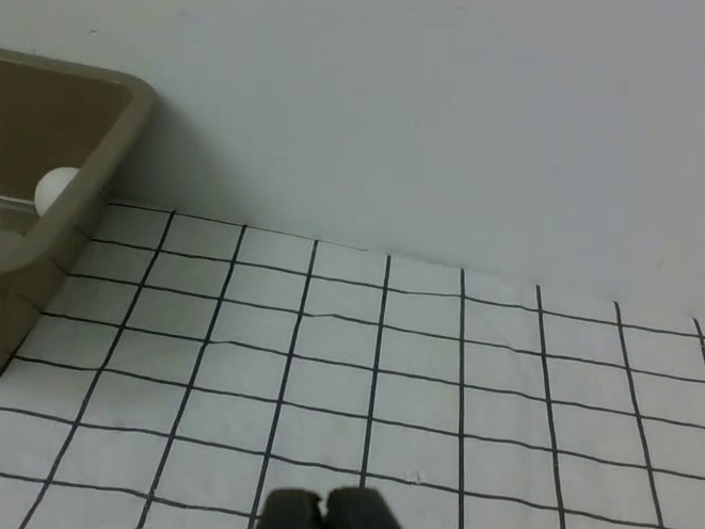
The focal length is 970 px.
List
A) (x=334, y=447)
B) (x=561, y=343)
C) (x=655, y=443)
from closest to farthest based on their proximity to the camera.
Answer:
(x=334, y=447), (x=655, y=443), (x=561, y=343)

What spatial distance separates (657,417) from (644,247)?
0.380 ft

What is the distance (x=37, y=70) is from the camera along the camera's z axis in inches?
22.64

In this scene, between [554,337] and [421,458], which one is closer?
[421,458]

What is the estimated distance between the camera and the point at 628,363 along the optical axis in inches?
22.61

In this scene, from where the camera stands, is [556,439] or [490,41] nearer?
[556,439]

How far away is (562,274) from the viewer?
2.047ft

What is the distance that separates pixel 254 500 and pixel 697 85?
0.327 meters

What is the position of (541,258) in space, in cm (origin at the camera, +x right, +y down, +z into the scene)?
(11.9, -0.3, 62.0)

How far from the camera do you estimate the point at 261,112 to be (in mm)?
595

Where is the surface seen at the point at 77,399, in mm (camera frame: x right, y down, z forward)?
(-139, 68, 481)

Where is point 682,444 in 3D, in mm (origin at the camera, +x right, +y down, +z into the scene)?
(174, 96, 522)

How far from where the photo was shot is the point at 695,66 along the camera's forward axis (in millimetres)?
541

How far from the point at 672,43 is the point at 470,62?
0.347 feet

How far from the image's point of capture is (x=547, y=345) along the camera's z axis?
1.894 ft

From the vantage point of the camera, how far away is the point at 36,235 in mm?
436

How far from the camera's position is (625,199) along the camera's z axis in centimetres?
59.0

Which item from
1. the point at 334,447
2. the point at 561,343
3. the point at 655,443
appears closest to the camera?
the point at 334,447

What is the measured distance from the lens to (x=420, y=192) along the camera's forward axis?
608 mm

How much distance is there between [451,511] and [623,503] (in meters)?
0.088

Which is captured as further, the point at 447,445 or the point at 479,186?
the point at 479,186

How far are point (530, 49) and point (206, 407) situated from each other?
26.5cm
